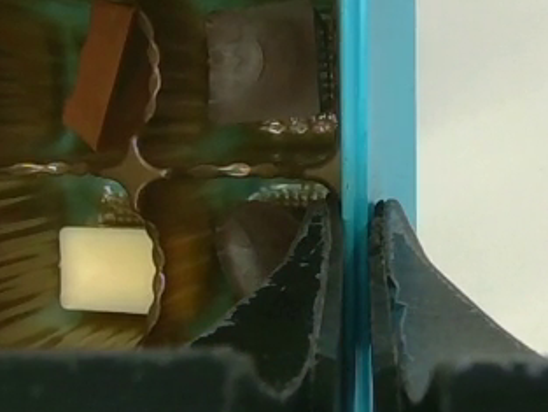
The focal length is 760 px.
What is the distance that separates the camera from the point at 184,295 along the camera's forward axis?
0.180 metres

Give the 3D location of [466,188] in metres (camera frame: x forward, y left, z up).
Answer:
(0.450, -0.117, 0.011)

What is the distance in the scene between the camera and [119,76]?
0.180 meters

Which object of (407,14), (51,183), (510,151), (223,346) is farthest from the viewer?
(510,151)

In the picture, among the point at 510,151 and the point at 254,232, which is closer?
the point at 254,232

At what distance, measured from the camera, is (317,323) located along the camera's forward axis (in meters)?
0.088

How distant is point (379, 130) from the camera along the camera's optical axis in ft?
0.464

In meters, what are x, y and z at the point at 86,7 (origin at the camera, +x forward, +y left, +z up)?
(0.190, 0.046, 0.049)

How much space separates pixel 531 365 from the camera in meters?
0.034

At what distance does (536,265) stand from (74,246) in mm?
357

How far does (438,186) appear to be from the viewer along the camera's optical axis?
0.441 metres

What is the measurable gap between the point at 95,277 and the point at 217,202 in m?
0.040

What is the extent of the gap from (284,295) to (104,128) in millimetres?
100

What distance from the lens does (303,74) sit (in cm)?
16.7

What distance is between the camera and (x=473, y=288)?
456 mm

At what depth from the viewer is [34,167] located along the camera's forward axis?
0.623 feet

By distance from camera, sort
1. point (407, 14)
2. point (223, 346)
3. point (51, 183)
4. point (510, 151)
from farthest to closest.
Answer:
point (510, 151), point (51, 183), point (407, 14), point (223, 346)

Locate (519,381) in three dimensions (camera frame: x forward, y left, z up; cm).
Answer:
(3.3, -1.1, -0.8)

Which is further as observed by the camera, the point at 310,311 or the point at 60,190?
the point at 60,190

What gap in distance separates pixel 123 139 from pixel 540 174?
1.167ft

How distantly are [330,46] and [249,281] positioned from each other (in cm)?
5.5

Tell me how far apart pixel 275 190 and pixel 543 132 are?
1.149 ft

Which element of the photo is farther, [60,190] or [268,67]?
[60,190]
